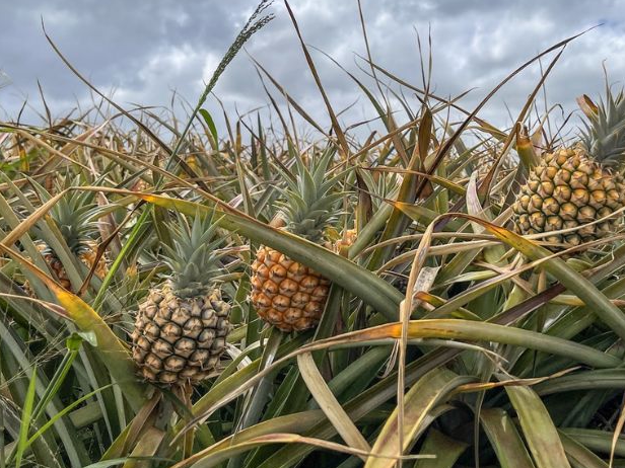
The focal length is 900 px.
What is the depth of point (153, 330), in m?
1.039
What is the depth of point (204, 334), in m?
1.042
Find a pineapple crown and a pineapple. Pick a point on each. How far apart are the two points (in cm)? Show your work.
Pineapple crown: at (311, 197), depth ≈ 116.9 cm
Pineapple: at (284, 274), depth ≈ 113.8 cm
Gap across the image ≈ 10.4 cm
Depth gap = 116.9 - 113.8 = 3.1 cm
Distance = √(gap across the image² + depth gap²) = √(10.4² + 3.1²) = 10.9 cm
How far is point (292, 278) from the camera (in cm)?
113.3
